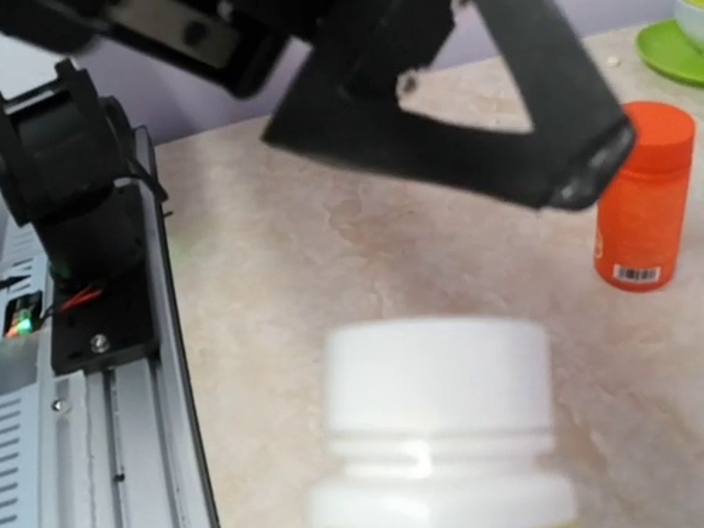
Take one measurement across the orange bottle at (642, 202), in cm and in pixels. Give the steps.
Real size ≈ 11.7 cm
Endpoints: (629, 291), (657, 103)
Apparent size = √((657 − 629)² + (291 − 103)²) = 190 px
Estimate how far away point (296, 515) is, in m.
0.337
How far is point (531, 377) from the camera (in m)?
0.081
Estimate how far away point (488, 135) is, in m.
0.115
